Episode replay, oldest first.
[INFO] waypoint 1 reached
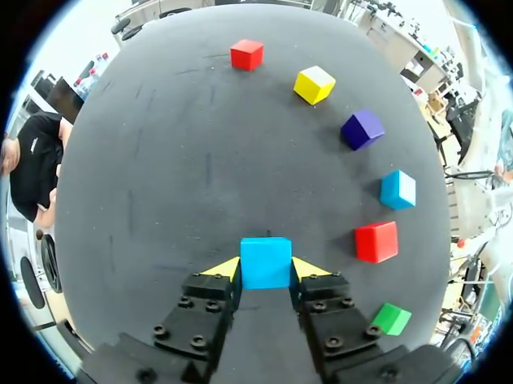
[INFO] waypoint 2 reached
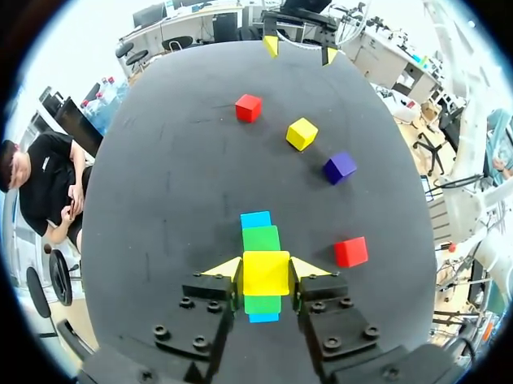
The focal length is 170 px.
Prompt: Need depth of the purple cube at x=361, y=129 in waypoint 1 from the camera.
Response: approximately 13.2cm

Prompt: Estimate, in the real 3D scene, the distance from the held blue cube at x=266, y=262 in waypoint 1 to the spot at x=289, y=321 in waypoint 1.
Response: approximately 8.0cm

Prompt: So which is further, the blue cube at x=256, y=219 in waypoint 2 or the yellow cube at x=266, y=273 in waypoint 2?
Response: the blue cube

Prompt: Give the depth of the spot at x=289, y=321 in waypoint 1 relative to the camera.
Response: approximately 11.9cm

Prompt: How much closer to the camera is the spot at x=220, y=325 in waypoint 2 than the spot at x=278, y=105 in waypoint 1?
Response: 11.4cm

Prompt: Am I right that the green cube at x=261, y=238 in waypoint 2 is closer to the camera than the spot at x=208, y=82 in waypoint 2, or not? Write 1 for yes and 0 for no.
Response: 1

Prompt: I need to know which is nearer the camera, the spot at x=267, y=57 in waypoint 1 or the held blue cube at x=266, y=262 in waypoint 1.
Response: the held blue cube at x=266, y=262 in waypoint 1

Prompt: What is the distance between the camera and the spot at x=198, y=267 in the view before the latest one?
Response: approximately 12.8cm

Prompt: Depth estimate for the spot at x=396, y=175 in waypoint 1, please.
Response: approximately 12.7cm

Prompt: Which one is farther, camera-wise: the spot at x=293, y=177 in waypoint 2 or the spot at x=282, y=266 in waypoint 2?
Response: the spot at x=293, y=177 in waypoint 2

